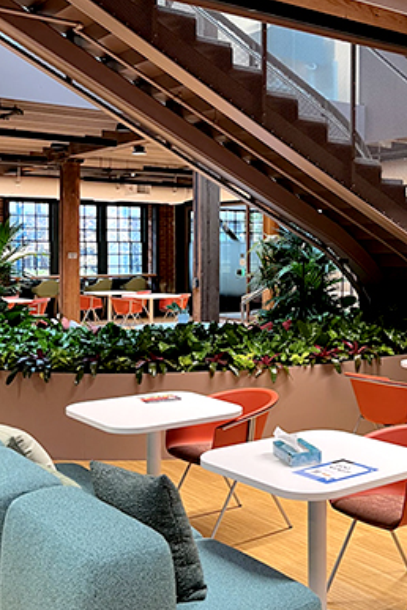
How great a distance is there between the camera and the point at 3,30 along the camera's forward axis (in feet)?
22.0

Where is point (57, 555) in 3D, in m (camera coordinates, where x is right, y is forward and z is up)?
(-0.42, 2.32, -0.72)

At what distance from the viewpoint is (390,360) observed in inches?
279

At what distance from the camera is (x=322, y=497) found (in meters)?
2.73

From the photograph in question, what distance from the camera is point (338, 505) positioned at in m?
3.62

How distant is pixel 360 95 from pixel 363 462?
177 inches

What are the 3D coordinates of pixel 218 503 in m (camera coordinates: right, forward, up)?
(0.10, 5.13, -1.28)

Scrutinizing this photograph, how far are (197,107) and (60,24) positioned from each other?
1.39m

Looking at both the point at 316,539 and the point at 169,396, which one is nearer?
the point at 316,539

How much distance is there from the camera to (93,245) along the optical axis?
63.1 ft

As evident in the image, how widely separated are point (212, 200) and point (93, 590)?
8.43 metres

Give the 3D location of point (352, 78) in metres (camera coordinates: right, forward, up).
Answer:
(1.33, 6.75, 2.03)

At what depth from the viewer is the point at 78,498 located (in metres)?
2.64

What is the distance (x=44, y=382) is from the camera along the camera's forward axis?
234 inches

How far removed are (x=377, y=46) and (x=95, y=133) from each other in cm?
686

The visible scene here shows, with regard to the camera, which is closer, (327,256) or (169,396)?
(169,396)

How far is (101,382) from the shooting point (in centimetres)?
602

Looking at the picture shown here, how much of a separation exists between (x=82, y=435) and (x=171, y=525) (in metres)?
3.53

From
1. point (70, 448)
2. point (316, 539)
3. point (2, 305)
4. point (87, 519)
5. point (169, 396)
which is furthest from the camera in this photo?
point (2, 305)

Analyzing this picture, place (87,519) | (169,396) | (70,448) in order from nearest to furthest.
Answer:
1. (87,519)
2. (169,396)
3. (70,448)

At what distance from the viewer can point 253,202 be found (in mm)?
8632

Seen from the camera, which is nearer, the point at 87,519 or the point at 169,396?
the point at 87,519

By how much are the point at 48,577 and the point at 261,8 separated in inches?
133
